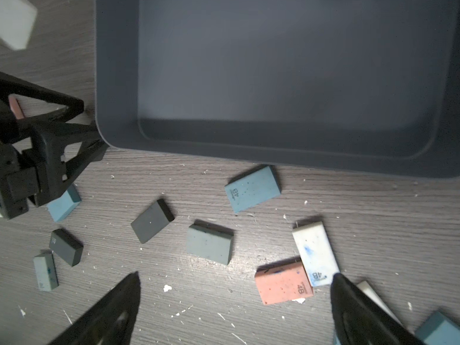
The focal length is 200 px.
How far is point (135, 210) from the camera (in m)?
0.226
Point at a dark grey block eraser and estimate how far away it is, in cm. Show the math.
Position in the image: (66, 247)
Opposite edges: (51, 234), (80, 258)
Span in the image = √((80 - 51)² + (258 - 234)²) = 38 px
Physical span ≈ 4.8 cm
Distance from the camera = focal length × physical span / span in the image = 200 × 4.8 / 38 = 25.3 cm
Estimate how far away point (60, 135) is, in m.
0.148
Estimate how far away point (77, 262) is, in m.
0.256
